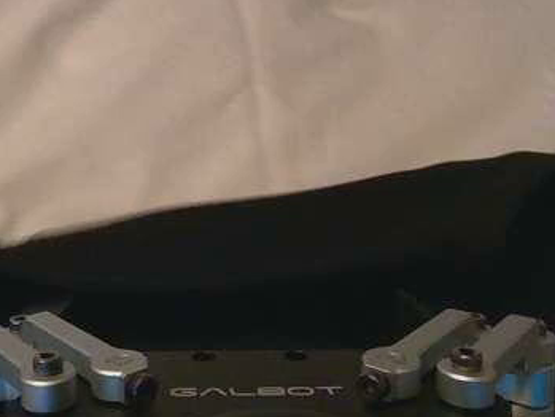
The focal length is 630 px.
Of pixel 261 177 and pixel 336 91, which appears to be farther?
pixel 336 91

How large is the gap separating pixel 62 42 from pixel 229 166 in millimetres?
123

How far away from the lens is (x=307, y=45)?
354 millimetres

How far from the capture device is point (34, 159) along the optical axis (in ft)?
0.84

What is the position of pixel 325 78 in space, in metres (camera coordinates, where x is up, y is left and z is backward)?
(0.069, -0.025, -0.334)

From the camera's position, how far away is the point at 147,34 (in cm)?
33.4

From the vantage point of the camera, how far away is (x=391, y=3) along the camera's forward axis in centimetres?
42.5

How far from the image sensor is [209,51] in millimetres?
330

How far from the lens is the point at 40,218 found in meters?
0.24

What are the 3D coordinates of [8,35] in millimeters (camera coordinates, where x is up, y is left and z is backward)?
(92, 143, -314)

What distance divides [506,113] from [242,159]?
0.15 meters

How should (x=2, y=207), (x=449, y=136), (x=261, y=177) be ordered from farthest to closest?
(x=449, y=136)
(x=261, y=177)
(x=2, y=207)

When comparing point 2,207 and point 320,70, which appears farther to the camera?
point 320,70

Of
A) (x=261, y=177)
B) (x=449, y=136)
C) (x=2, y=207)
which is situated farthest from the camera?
(x=449, y=136)

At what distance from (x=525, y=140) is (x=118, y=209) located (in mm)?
203

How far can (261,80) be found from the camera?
319 millimetres

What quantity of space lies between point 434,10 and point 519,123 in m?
0.13

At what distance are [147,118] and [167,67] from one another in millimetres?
42

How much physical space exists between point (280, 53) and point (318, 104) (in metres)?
0.05

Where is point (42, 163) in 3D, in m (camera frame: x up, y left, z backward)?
(0.019, 0.100, -0.257)

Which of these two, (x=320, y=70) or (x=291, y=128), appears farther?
(x=320, y=70)

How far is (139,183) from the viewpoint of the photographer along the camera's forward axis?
0.26m

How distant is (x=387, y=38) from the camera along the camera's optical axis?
38.4 centimetres
